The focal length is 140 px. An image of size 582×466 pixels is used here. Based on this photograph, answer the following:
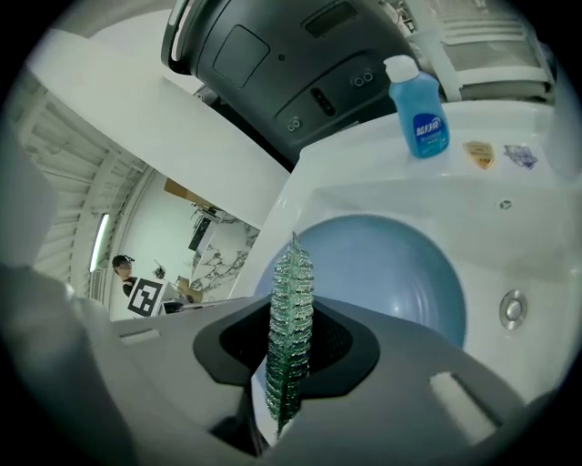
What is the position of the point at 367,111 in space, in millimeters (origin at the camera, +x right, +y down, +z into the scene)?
(193, -298, 262)

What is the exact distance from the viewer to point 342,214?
0.802 feet

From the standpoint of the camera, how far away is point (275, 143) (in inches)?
18.08

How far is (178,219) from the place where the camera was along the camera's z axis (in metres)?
2.752

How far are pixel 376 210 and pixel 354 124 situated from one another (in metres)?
0.280

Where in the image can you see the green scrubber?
(293, 291)

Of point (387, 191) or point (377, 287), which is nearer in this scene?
point (377, 287)

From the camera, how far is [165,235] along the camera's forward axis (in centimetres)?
258.9

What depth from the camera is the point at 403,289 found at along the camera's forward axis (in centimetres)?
10.5

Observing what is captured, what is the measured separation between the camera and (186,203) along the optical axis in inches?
111.38

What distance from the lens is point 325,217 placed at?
0.849 feet

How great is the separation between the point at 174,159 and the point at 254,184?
0.257 m

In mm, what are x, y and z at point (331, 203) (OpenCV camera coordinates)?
(73, -46, 250)

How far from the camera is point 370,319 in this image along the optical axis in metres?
0.066

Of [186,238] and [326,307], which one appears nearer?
[326,307]

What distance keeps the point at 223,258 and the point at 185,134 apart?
59.2 cm

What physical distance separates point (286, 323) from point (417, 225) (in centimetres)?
20.1

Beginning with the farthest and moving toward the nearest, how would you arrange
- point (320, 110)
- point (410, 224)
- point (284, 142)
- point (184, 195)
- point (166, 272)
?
1. point (166, 272)
2. point (184, 195)
3. point (284, 142)
4. point (320, 110)
5. point (410, 224)
